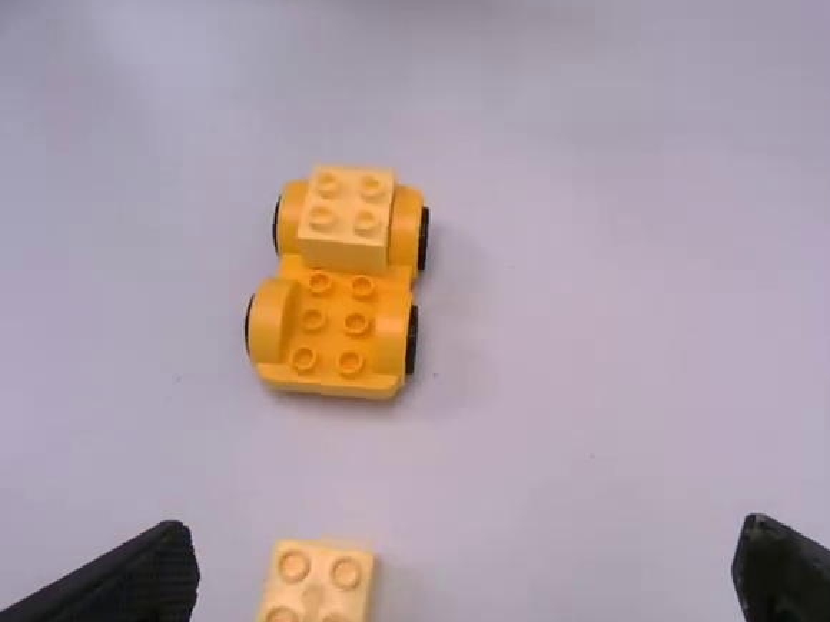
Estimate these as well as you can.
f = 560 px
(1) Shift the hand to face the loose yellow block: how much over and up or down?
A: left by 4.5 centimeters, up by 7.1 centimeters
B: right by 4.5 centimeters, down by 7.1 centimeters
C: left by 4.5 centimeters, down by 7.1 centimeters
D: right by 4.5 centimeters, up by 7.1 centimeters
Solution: C: left by 4.5 centimeters, down by 7.1 centimeters
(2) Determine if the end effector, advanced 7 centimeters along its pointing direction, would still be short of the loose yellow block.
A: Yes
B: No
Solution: B: No
